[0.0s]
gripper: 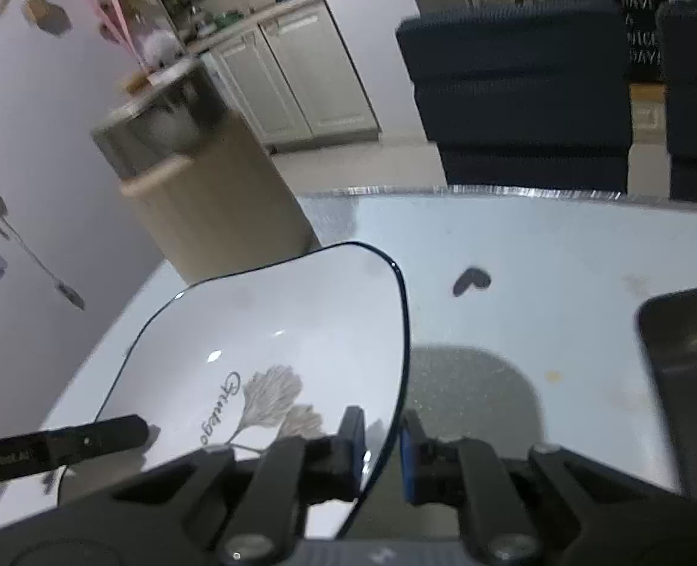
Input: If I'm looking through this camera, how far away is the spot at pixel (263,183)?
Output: 384 mm
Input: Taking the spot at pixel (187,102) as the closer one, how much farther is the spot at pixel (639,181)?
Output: 973 mm
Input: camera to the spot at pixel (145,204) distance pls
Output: 345 mm
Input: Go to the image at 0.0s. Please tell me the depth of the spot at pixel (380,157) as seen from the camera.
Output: 2158 mm
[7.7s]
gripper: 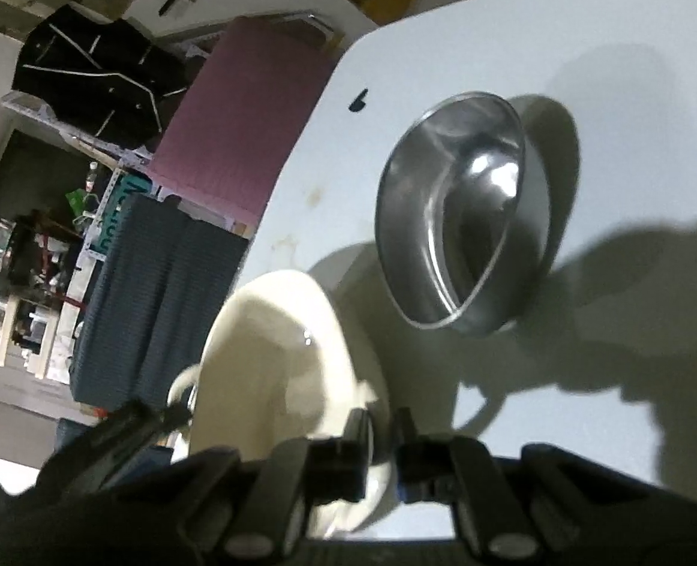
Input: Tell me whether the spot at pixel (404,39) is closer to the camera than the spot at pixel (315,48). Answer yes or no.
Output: Yes
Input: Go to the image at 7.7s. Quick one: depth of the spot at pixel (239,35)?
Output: 1484 mm
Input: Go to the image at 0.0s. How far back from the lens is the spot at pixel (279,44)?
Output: 2208 mm
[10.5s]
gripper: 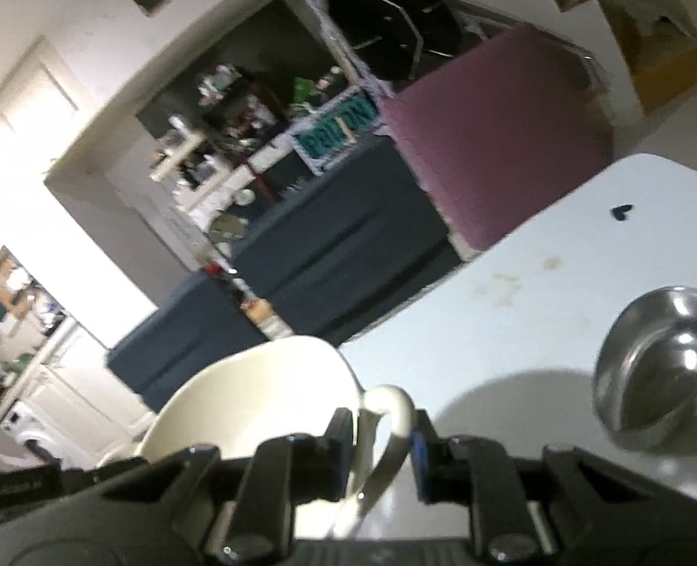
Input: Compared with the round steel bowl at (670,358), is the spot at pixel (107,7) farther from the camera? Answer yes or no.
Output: Yes
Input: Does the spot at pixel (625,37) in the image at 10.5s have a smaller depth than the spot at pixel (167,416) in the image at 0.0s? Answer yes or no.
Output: No
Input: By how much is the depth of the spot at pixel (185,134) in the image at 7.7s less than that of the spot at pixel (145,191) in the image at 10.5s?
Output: 798 mm
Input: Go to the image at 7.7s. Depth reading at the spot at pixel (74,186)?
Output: 1724 mm
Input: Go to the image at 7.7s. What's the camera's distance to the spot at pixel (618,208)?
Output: 158 mm
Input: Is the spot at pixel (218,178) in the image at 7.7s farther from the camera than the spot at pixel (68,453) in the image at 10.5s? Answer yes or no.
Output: No
